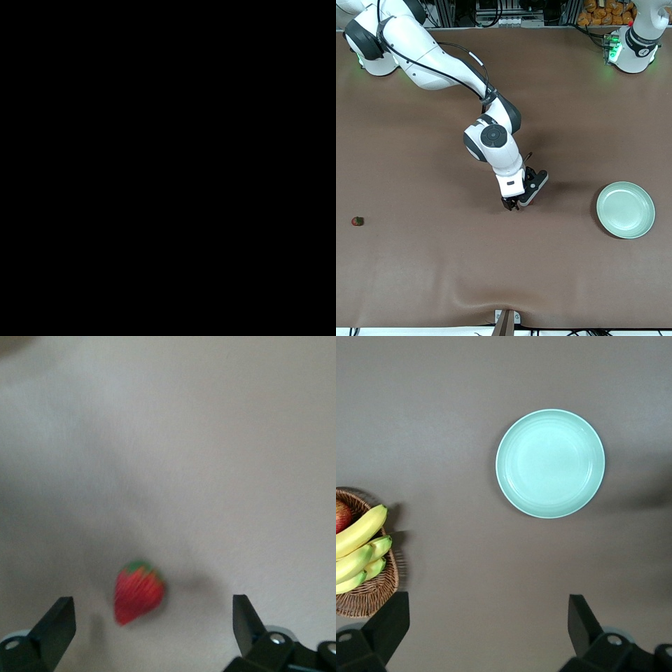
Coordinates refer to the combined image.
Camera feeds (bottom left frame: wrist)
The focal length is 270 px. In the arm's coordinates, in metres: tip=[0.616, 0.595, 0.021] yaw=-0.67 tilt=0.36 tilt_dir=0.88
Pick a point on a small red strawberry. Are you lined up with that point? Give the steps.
Small red strawberry: pixel (139, 591)
Going straight down, the gripper lands at: (155, 601)
Offset right in the picture ~ -0.010 m
Offset up in the picture ~ 0.008 m
Picture right, in the arm's axes = (cos(yaw), sin(yaw)) = (cos(-0.67), sin(-0.67)) = (0.784, -0.621)
Picture up, in the arm's axes = (-sin(yaw), cos(yaw)) = (0.621, 0.784)
Move = offset right * picture right + offset up * picture up = -0.010 * (0.784, -0.621) + 0.008 * (0.621, 0.784) = (-0.003, 0.012) m
Goal = tip + move = (0.616, 0.595) + (-0.003, 0.012) = (0.613, 0.607) m
Distance to move = sqrt((-0.003)**2 + 0.012**2) = 0.012 m
Lined up (within 0.02 m)? 0.012 < 0.02, so yes
